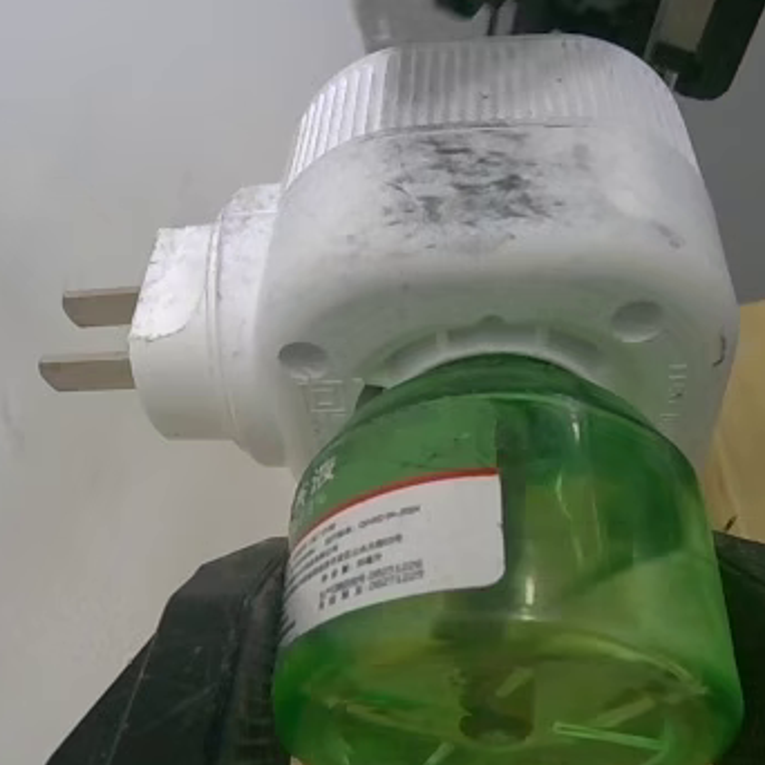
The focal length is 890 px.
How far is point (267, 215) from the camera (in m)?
0.102
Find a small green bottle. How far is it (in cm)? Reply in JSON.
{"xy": [504, 640], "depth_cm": 6.7}
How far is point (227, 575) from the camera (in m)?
0.083
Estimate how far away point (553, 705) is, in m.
0.074
